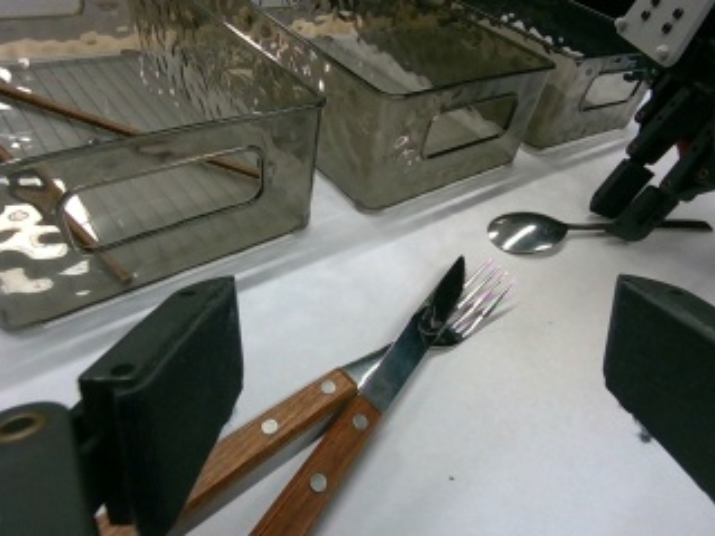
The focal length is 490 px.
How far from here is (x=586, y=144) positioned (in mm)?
411

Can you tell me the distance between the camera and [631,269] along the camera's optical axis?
29.3 centimetres

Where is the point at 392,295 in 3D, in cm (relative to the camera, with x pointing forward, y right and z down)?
(24.8, 1.8, 1.4)

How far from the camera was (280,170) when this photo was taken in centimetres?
23.4

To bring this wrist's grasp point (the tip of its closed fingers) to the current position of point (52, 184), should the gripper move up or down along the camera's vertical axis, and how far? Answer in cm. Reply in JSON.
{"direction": "up", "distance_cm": 3.6}

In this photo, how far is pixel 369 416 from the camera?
18.3cm

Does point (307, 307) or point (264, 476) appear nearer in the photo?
point (264, 476)

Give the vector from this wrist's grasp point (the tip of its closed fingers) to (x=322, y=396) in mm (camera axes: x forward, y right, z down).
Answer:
(76, -30, 43)

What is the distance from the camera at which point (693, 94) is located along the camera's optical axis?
264 millimetres

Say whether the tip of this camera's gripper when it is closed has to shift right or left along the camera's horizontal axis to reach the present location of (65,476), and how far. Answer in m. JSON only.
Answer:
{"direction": "left", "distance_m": 0.047}

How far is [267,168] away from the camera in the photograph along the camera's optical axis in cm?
22.8

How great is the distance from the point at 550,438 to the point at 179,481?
0.561 ft

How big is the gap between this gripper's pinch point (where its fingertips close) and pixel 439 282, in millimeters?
132

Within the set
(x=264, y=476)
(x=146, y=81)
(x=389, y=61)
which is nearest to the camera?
(x=264, y=476)

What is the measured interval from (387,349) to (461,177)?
0.548 feet

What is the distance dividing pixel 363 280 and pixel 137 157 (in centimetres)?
11.9

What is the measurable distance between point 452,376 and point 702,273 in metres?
0.21

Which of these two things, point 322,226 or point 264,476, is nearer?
point 264,476

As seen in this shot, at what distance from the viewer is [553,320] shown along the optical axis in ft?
0.82

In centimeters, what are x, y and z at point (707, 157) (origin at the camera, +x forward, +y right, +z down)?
(24.9, 18.9, -6.0)

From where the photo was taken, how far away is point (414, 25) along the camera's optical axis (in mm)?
420

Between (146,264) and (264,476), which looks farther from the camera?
(146,264)

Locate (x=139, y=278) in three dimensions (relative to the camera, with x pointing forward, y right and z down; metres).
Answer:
(0.223, -0.097, 0.005)

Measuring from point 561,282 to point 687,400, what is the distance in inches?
8.28

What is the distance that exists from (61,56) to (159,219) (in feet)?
0.70

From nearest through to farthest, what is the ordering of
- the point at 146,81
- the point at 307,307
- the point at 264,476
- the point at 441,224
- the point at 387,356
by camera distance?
the point at 264,476 < the point at 387,356 < the point at 307,307 < the point at 441,224 < the point at 146,81

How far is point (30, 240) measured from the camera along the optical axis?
18.1 cm
